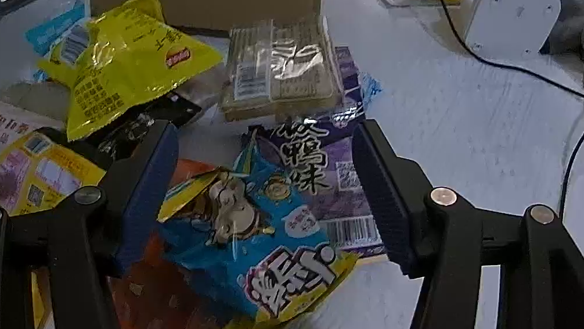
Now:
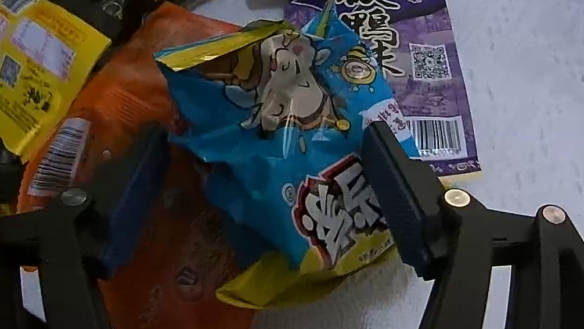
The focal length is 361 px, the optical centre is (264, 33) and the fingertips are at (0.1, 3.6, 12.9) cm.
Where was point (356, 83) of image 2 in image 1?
[277, 199]
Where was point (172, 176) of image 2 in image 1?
[170, 288]
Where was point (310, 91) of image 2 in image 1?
[245, 212]
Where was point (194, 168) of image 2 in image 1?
[180, 271]
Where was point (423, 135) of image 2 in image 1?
[346, 231]
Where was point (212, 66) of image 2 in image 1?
[181, 210]
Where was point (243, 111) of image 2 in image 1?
[205, 234]
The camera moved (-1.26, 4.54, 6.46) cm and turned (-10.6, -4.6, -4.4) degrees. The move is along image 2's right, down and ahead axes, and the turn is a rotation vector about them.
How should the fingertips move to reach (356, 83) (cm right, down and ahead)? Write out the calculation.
In image 1: (277, 199)
Lens distortion: large, but it mostly cancels out here
Without the rotation = (277, 199) rotated by (10.6, 4.6, 4.4) degrees = (295, 126)
Parallax in x = 295 − 356 = -61 px
Pixels from centre = 295 − 264 = 31 px
Depth = (focal length × move right − pixels from centre × move ahead) / parallax = (361 × (-1.26) − 31 × 6.46) / (-61) = (-454.86 − 200.26) / (-61) = -655.12 / (-61) = 10.7 cm
Right of the camera = (x − centre x) × depth / focal length = (356 − 264) × 10.7 / 361 = 2.7 cm
Down from the camera = (y − centre y) × depth / focal length = (83 − 33) × 10.7 / 361 = 1.5 cm
Offset = (right, down, depth) − fingertips = (2.7, 1.5, 10.7) − (0.1, 3.6, 12.9) = (2.6, -2.1, -2.2) cm
If I closed now, would that point be between the fingertips? no
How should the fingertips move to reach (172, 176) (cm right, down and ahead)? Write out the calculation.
In image 1: (170, 288)
Lens distortion: too large to triangulate
Estimated depth ≈ 11.3 cm
Right of the camera ≈ -3.1 cm
Down from the camera ≈ 4.8 cm
Offset = (right, down, depth) − fingertips = (-3.1, 4.8, 11.3) − (0.1, 3.6, 12.9) = (-3.2, 1.2, -1.6) cm
If I closed now, would that point be between the fingertips? maybe
